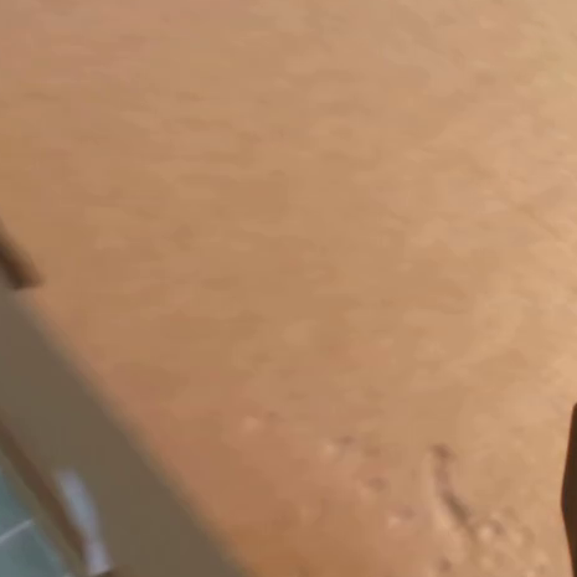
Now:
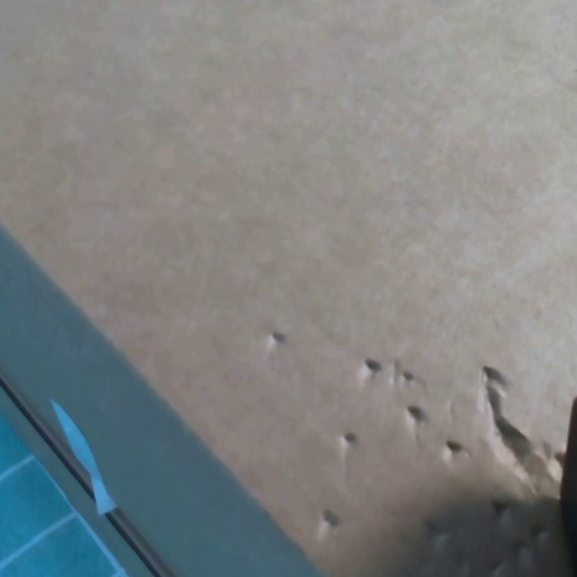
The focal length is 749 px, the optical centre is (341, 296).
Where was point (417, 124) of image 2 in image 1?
[391, 236]
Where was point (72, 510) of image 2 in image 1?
[64, 575]
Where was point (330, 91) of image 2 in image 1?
[320, 207]
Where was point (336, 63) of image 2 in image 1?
[326, 184]
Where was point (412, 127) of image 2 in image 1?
[387, 238]
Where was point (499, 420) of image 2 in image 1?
[447, 484]
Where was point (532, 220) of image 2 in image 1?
[483, 319]
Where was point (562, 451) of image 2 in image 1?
[497, 512]
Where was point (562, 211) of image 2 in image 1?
[508, 312]
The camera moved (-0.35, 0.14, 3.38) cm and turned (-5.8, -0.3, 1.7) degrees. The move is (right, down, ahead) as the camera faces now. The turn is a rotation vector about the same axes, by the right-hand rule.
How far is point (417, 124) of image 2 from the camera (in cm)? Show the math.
In image 1: (391, 236)
Lens distortion: small
Corrected for the turn = (391, 236) rotated by (5.8, 0.3, -1.7) degrees = (393, 157)
Shift in y = 157 - 124 = 33 px
Pixels from centre = 157 - 296 = -139 px
Depth = (focal length · move down - pixels from centre · move ahead) / shift = (749 · 0.14 - (-139) · 3.38) / 33 = (104.86 - (-469.82)) / 33 = 574.68 / 33 = 17.4 cm
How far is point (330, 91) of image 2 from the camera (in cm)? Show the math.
In image 1: (320, 207)
Lens distortion: small
Corrected for the turn = (320, 207) rotated by (5.8, 0.3, -1.7) degrees = (320, 130)
Shift in y = 130 - 91 = 39 px
Pixels from centre = 130 - 296 = -166 px
Depth = (focal length · move down - pixels from centre · move ahead) / shift = (749 · 0.14 - (-166) · 3.38) / 39 = (104.86 - (-561.08)) / 39 = 665.94 / 39 = 17.1 cm
